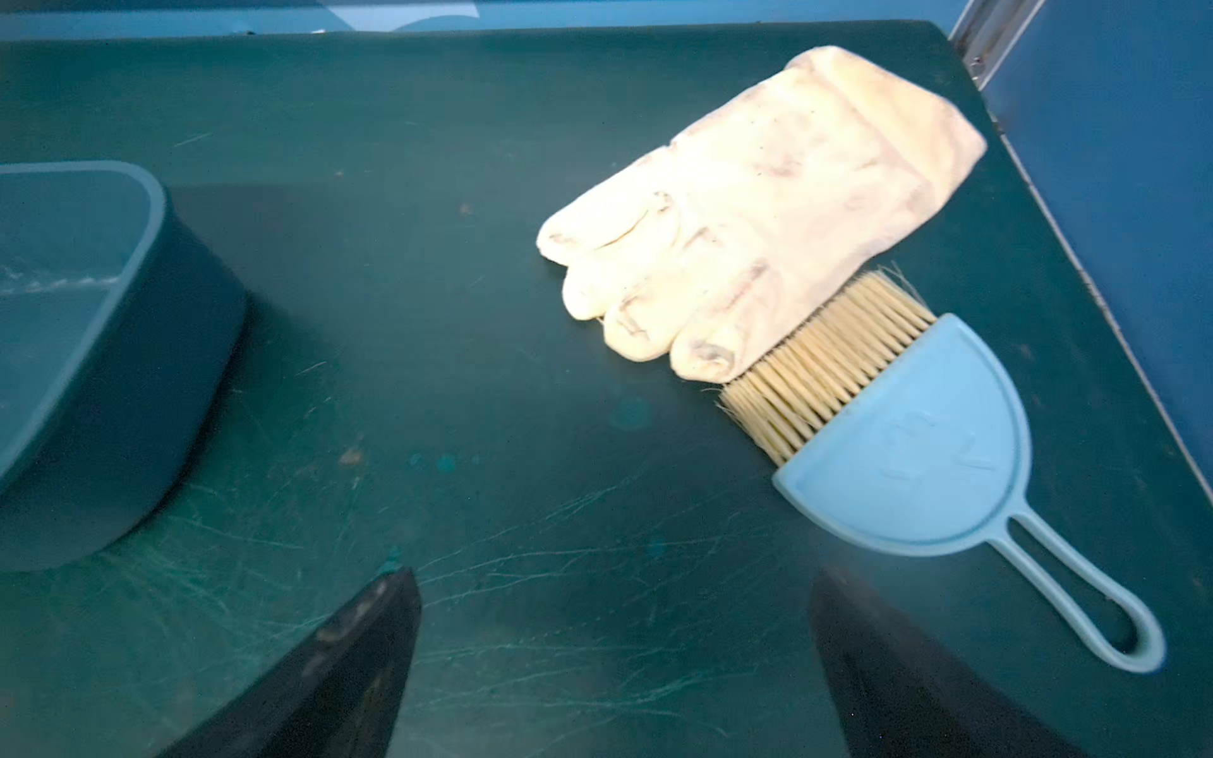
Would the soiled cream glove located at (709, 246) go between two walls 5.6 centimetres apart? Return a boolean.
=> false
